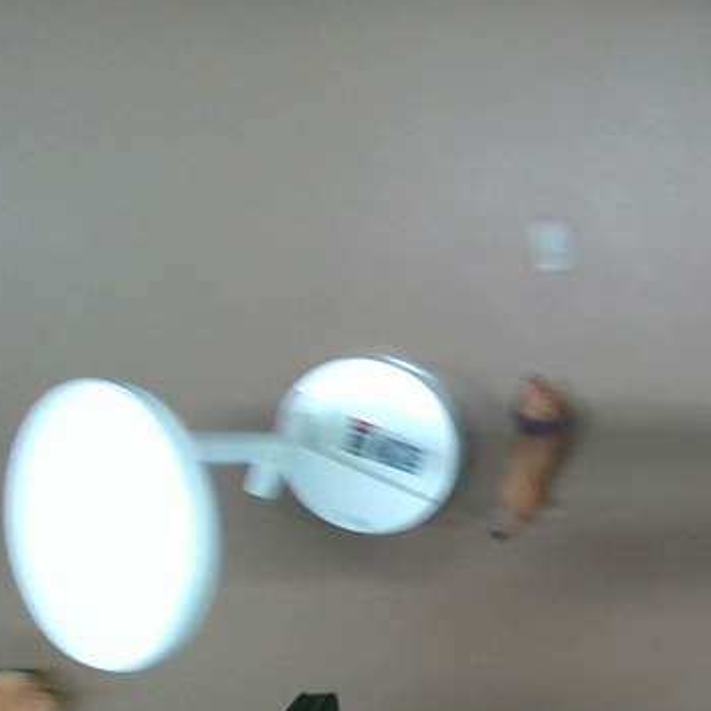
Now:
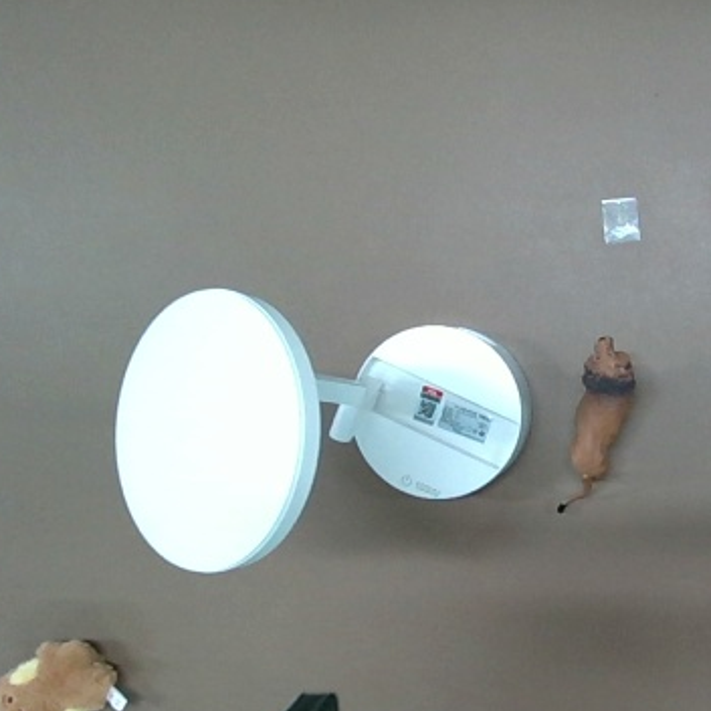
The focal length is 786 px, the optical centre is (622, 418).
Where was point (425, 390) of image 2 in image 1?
[352, 422]
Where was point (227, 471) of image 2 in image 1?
[120, 569]
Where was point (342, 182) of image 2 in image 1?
[262, 205]
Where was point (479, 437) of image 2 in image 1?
[411, 469]
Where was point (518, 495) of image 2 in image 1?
[456, 523]
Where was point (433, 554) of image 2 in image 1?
[373, 581]
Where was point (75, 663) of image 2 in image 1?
[14, 694]
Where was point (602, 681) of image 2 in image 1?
[545, 701]
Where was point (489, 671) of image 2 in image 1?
[434, 693]
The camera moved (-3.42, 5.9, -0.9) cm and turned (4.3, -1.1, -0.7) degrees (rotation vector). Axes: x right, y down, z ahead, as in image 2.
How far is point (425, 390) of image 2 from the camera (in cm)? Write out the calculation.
Match in image 1: (352, 422)
Lens distortion: small
Corrected for the turn = (352, 422) rotated by (-4.3, 1.1, 0.7) degrees = (368, 478)
Shift in y = 478 − 390 = 88 px
Pixels from centre = 478 − 418 = 60 px
Depth = (focal length × move down − pixels from centre × move ahead) / shift = (786 × 5.9 − 60 × (-0.9)) / 88 = (4637.4 − (-54)) / 88 = 4691.4 / 88 = 53.3 cm
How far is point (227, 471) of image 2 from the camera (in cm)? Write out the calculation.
Match in image 1: (120, 569)
Lens distortion: small
Corrected for the turn = (120, 569) rotated by (-4.3, 1.1, 0.7) degrees = (131, 623)
Shift in y = 623 − 471 = 152 px
Pixels from centre = 623 − 418 = 205 px
Depth = (focal length × move down − pixels from centre × move ahead) / shift = (786 × 5.9 − 205 × (-0.9)) / 152 = (4637.4 − (-184.5)) / 152 = 4821.9 / 152 = 31.7 cm
